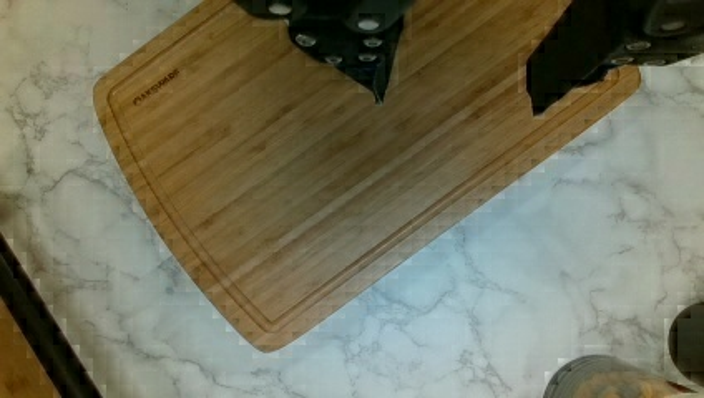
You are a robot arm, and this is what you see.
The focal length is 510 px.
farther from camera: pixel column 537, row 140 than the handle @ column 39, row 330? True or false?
True
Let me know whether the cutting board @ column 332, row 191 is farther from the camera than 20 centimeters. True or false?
True
